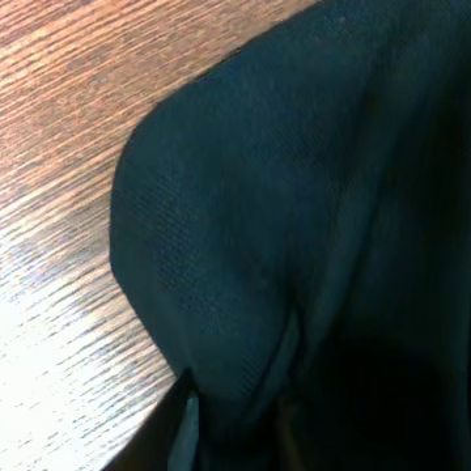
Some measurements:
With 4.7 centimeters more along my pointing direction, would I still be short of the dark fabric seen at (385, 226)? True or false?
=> false
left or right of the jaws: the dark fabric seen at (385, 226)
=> right
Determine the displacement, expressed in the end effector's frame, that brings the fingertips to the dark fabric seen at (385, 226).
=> right 4.0 centimeters, then up 2.3 centimeters, then forward 3.5 centimeters
